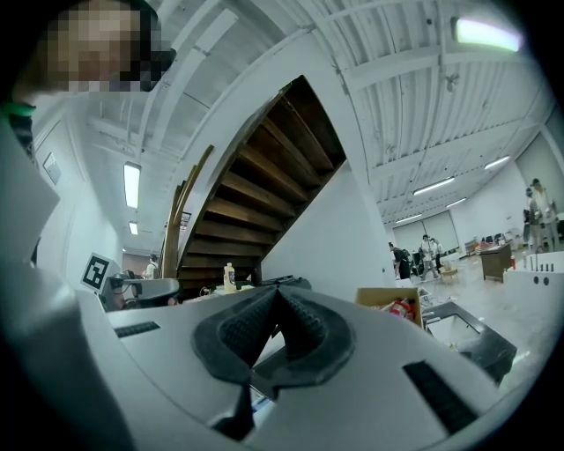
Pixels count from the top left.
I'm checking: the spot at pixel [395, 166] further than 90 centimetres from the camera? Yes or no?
yes

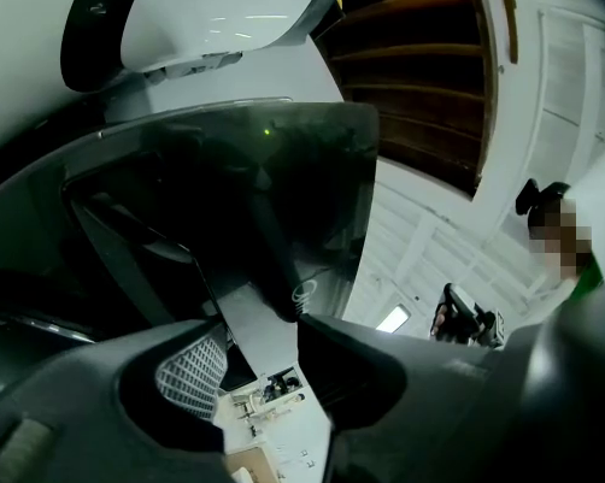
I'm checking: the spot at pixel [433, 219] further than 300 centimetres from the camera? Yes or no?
no

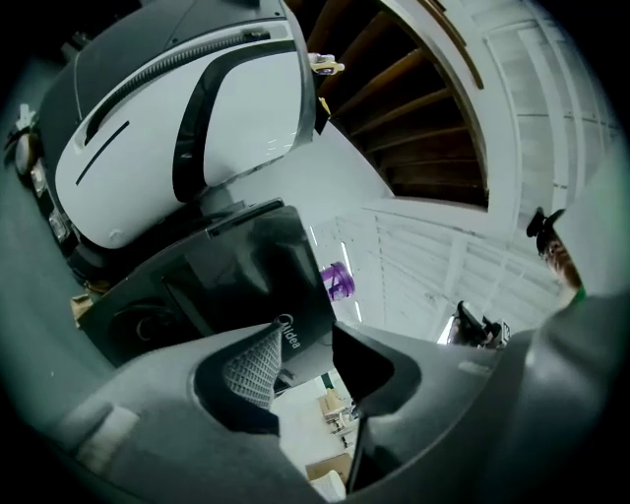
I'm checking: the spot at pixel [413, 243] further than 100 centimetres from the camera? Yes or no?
yes

